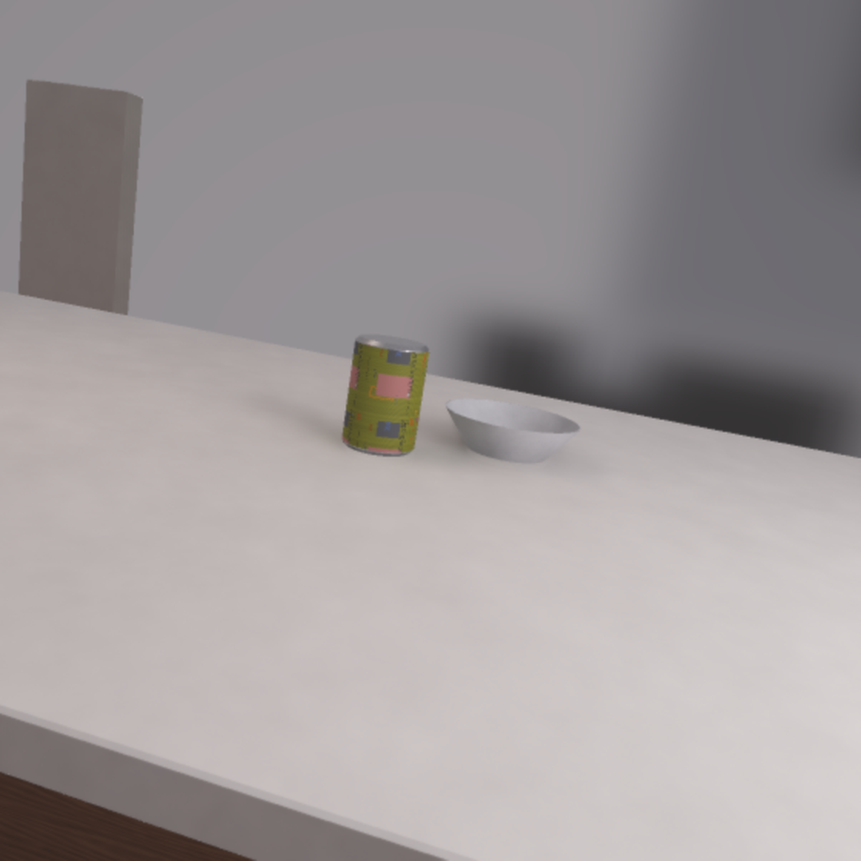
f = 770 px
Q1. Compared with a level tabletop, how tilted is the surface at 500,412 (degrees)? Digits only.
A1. 54

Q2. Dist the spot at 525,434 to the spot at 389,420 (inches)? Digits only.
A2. 5

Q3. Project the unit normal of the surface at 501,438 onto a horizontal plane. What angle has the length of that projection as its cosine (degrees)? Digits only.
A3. 36

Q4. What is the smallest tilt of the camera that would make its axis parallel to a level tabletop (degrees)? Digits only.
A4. 13

